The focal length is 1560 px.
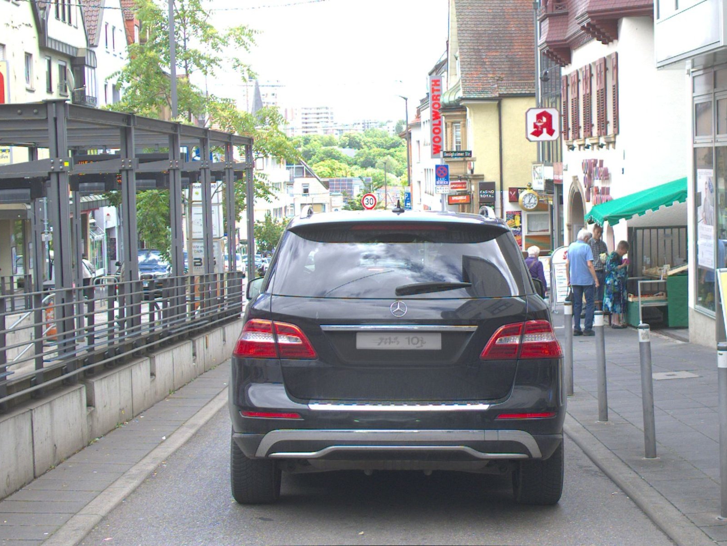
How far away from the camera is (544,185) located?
6320 cm

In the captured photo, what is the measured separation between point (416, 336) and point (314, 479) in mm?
1305

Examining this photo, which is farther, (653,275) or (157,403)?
(653,275)

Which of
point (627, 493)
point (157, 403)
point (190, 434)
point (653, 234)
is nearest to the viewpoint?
point (627, 493)

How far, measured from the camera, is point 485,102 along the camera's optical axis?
6343 centimetres

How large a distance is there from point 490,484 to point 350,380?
125 centimetres

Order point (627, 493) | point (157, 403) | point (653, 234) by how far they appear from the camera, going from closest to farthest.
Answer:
1. point (627, 493)
2. point (157, 403)
3. point (653, 234)

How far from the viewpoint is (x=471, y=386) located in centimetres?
811

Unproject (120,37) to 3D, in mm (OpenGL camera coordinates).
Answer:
(-10766, 10326, -69044)

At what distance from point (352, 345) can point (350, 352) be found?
0.19 feet

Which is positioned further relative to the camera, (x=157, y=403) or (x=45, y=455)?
(x=157, y=403)

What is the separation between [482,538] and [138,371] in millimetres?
5890

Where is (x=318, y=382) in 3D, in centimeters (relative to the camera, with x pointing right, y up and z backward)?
(-23, -57, -819)

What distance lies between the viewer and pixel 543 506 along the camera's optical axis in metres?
8.76

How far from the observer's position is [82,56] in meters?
60.7

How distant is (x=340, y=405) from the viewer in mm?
8195

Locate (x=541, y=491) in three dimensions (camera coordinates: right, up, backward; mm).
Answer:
(980, -1190, -8555)

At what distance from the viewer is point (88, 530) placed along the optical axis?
27.4 feet

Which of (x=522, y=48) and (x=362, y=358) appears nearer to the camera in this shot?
(x=362, y=358)

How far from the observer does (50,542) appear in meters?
7.97

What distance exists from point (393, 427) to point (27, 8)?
151 feet

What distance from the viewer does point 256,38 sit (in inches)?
1219

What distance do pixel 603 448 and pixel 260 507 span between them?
377 centimetres
